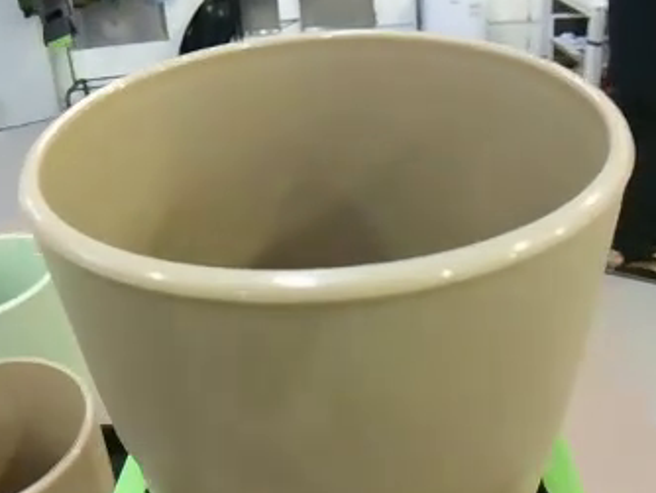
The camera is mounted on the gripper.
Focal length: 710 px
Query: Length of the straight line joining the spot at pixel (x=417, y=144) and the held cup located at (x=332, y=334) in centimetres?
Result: Measured in 3D, the distance from the spot at pixel (x=417, y=144) to the held cup located at (x=332, y=334) is 6.5 cm.
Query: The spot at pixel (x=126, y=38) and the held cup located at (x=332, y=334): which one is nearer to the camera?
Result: Of the spot at pixel (x=126, y=38) and the held cup located at (x=332, y=334), nearest the camera position is the held cup located at (x=332, y=334).
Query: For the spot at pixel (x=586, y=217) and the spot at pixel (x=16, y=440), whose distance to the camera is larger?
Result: Given the spot at pixel (x=586, y=217) and the spot at pixel (x=16, y=440), the farther one from the lens is the spot at pixel (x=16, y=440).
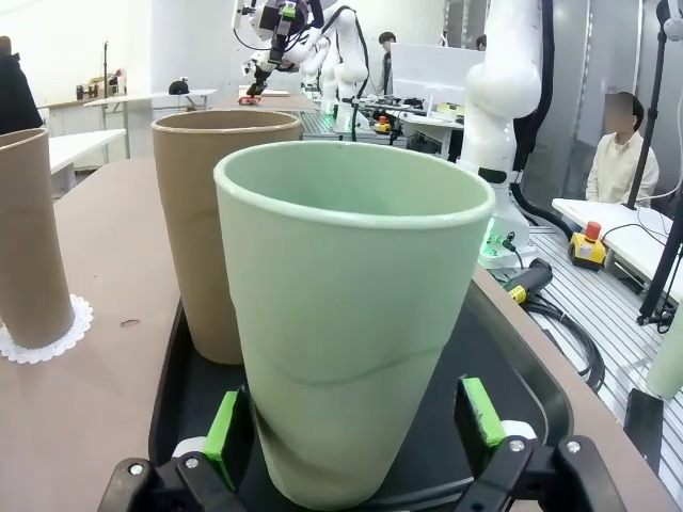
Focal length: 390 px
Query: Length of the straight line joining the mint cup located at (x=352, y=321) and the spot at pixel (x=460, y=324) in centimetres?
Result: Measured in 3D, the distance from the mint cup located at (x=352, y=321) to the spot at pixel (x=460, y=324) is 24.3 cm.
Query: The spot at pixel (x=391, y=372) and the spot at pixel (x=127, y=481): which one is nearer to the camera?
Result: Of the spot at pixel (x=391, y=372) and the spot at pixel (x=127, y=481), nearest the camera position is the spot at pixel (x=127, y=481).
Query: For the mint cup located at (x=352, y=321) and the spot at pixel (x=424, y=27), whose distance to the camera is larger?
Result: Given the mint cup located at (x=352, y=321) and the spot at pixel (x=424, y=27), the farther one from the lens is the spot at pixel (x=424, y=27).
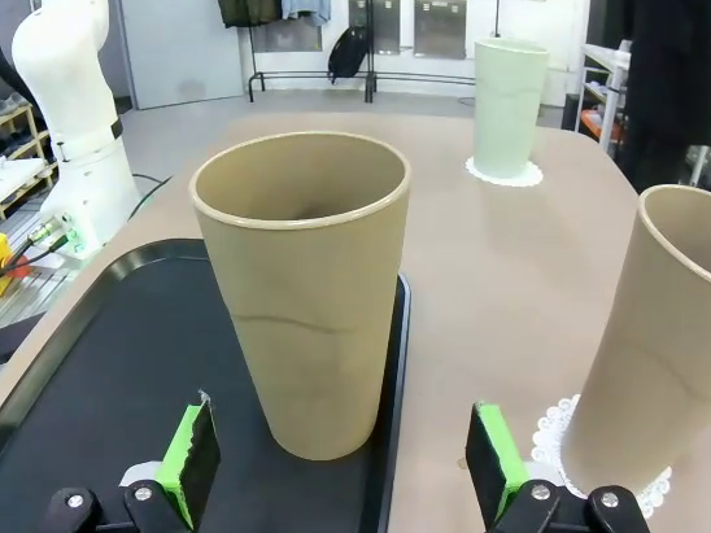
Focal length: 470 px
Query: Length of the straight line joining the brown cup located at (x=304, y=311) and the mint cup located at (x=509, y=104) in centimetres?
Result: Measured in 3D, the distance from the brown cup located at (x=304, y=311) to the mint cup located at (x=509, y=104) is 42.2 cm.
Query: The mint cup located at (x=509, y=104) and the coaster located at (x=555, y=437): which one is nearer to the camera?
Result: Of the mint cup located at (x=509, y=104) and the coaster located at (x=555, y=437), nearest the camera position is the coaster.
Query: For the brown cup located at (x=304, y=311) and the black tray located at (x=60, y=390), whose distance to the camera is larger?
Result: Given the brown cup located at (x=304, y=311) and the black tray located at (x=60, y=390), the farther one from the lens is the black tray.
